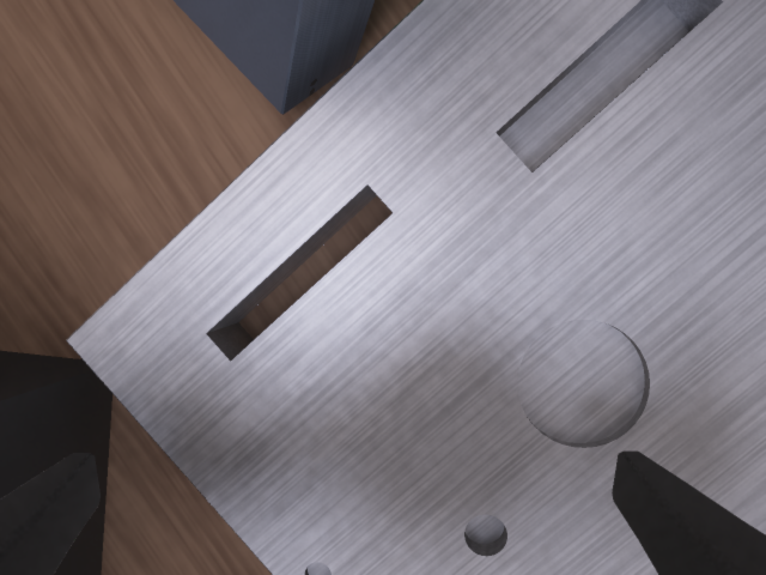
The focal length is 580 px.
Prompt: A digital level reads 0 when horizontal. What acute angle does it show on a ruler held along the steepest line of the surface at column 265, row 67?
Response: 63 degrees

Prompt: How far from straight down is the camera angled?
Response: 5 degrees

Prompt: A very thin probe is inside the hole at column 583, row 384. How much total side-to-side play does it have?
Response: 31 mm

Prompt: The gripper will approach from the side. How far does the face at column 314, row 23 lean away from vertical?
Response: 0 degrees

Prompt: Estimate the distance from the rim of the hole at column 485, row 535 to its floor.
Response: 6 mm

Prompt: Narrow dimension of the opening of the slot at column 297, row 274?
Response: 9 mm

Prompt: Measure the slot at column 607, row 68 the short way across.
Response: 13 mm

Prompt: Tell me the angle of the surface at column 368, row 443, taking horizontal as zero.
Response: 0 degrees

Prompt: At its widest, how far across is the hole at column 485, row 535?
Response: 11 mm

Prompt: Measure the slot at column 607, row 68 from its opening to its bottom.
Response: 17 mm

